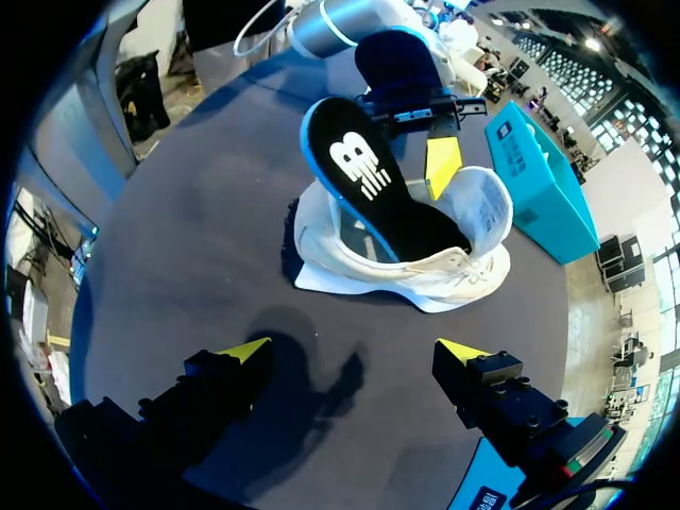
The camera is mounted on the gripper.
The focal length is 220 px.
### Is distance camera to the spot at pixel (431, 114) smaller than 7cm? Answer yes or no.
No

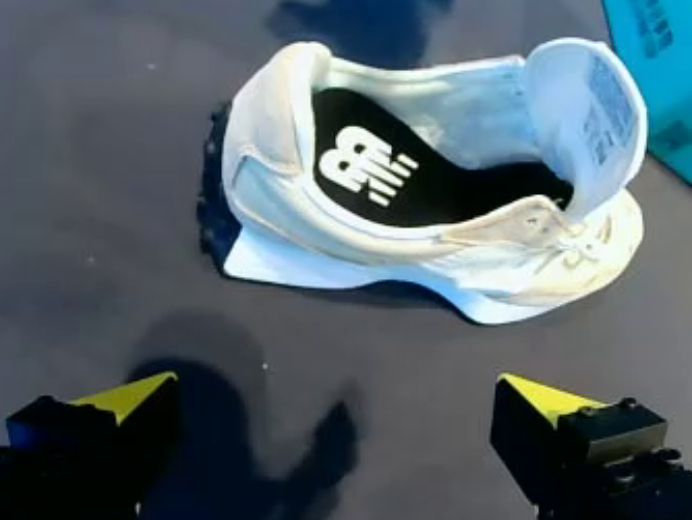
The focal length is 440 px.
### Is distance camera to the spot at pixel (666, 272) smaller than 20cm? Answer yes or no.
No

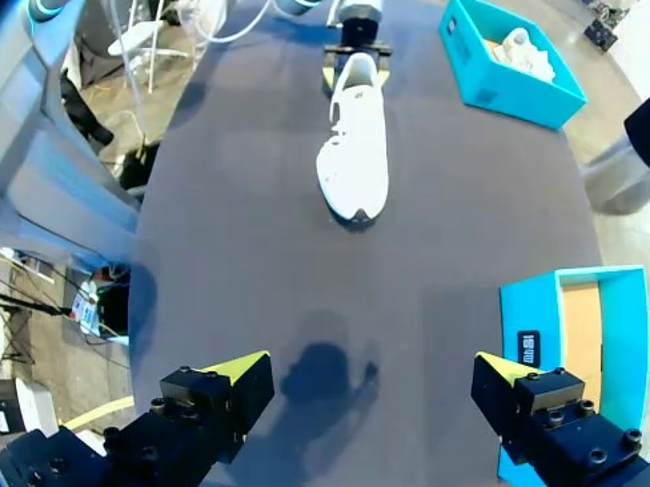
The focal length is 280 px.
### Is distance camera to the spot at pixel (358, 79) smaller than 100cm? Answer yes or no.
Yes

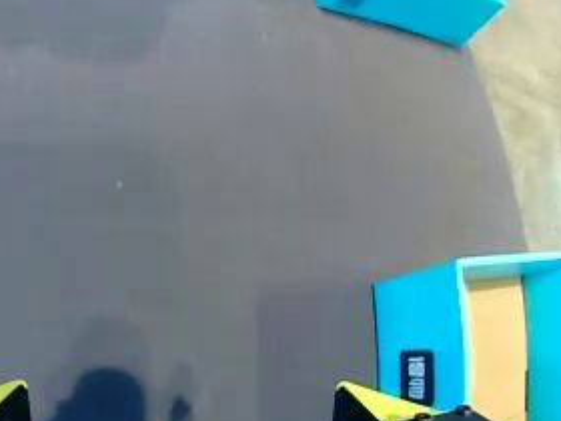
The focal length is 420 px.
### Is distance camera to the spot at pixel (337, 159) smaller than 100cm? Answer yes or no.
Yes

